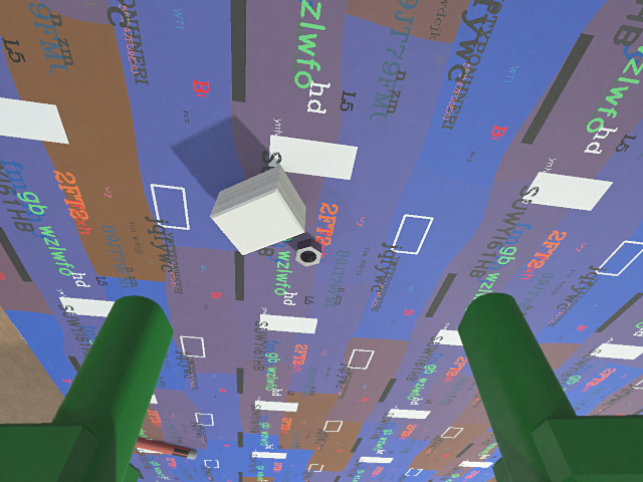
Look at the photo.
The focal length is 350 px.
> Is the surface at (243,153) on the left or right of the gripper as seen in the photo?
My answer: left.
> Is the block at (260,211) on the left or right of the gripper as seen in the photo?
My answer: left.
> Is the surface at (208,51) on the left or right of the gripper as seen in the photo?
My answer: left.
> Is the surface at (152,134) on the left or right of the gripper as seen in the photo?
My answer: left.
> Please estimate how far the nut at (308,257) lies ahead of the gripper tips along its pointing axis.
10.6 centimeters from the fingertips.
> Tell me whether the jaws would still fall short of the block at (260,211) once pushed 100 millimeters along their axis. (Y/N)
N
